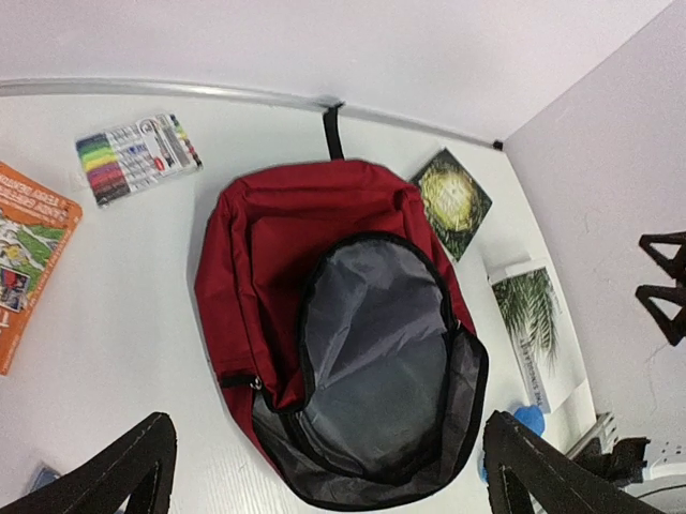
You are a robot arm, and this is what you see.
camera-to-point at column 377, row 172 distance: 19.2 inches
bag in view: yes
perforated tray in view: no
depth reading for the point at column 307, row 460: 12.7 inches
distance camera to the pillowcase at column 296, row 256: not found
